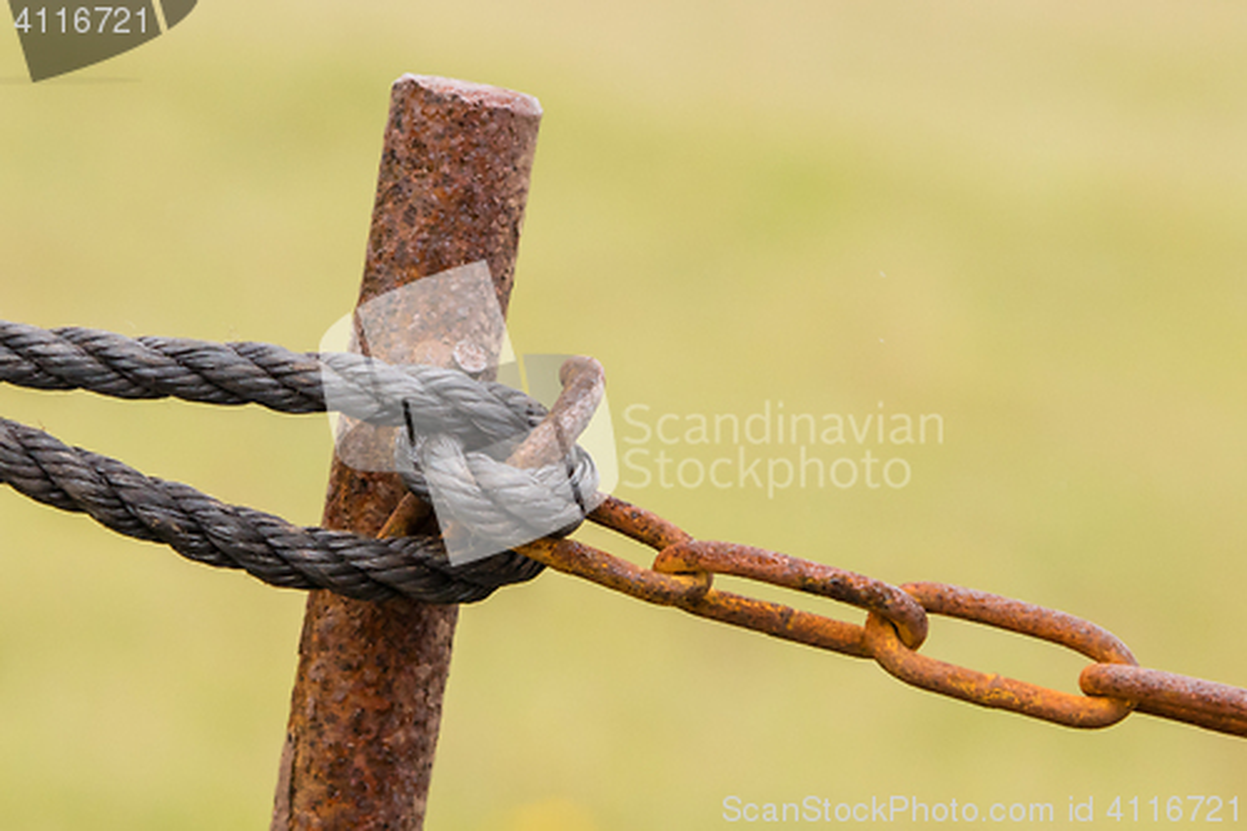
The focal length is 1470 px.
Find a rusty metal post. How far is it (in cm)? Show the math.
Position in the image: (400, 645)
Opposite edges: (340, 824), (467, 83)
Size in the image = √((467 - 340)² + (824 - 83)²) = 752 px
Physical size ≈ 14.0 cm
Distance = focal length × physical size / size in the image = 1470 × 14.0 / 752 = 27.4 cm
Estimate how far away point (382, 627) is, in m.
0.274
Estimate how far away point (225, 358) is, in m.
0.263
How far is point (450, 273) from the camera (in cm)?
27.2
